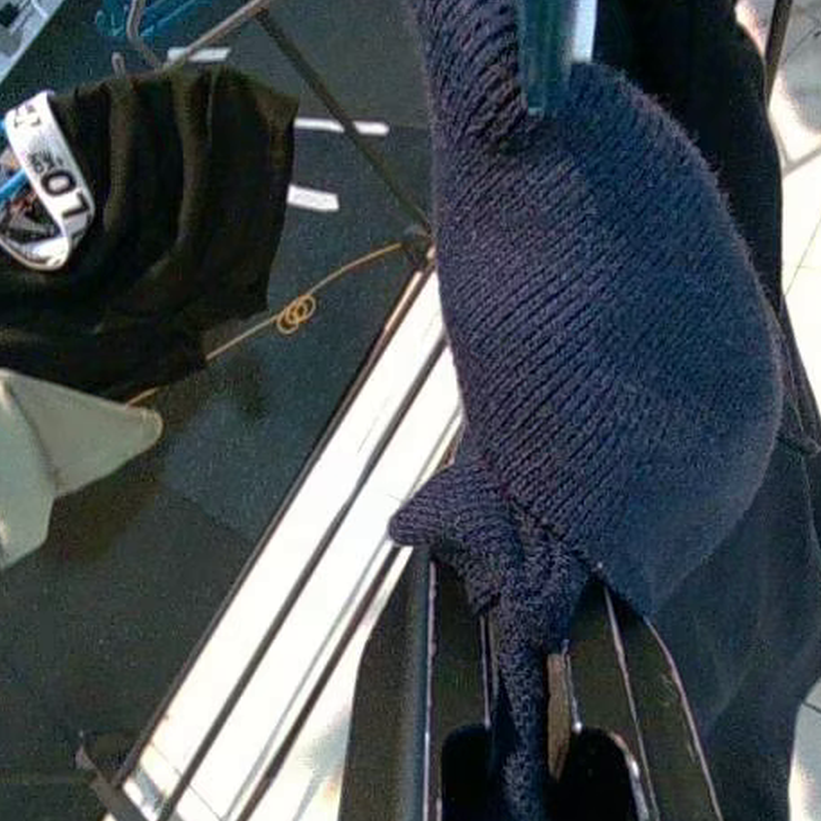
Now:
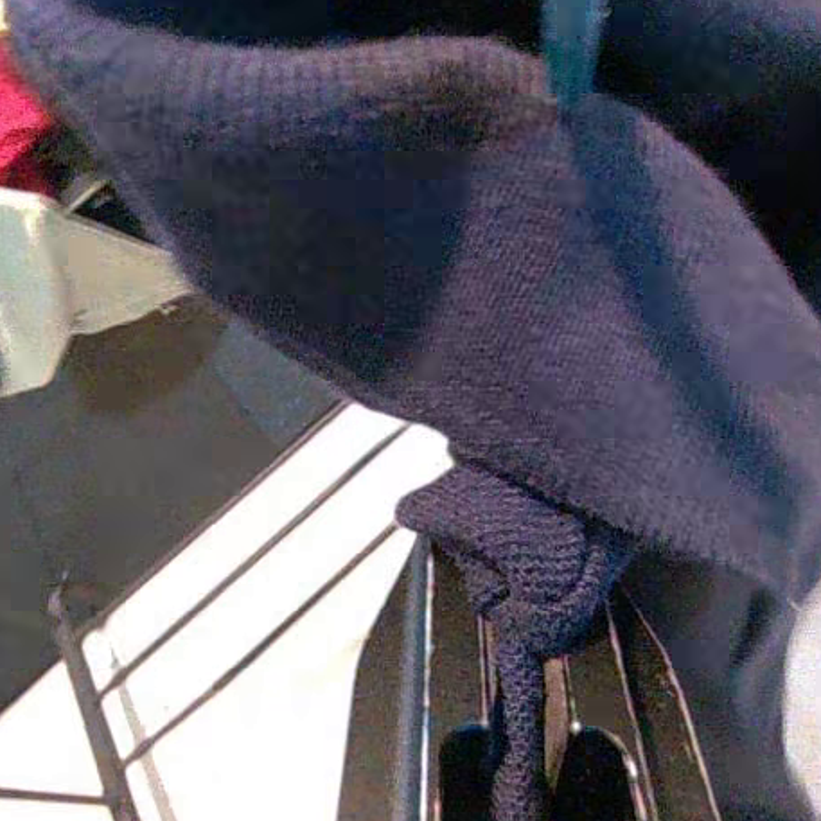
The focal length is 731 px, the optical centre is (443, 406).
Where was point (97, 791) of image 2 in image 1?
out of view
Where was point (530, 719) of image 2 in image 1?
moved
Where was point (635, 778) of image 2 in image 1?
on the gripper
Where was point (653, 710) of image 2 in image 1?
on the gripper
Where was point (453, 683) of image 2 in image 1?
on the gripper
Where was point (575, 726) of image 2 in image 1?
on the gripper
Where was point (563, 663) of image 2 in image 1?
on the gripper
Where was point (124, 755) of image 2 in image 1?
out of view
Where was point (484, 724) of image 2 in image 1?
on the gripper
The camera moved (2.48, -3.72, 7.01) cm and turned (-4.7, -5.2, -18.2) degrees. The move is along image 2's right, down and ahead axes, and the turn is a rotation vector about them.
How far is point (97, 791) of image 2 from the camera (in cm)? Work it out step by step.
Match in image 1: out of view, so can't triangulate
Depth by eye ~ 95.6 cm
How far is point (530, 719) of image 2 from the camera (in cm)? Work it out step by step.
Match in image 1: it moved, so can't triangulate
Depth by eye ~ 7.2 cm
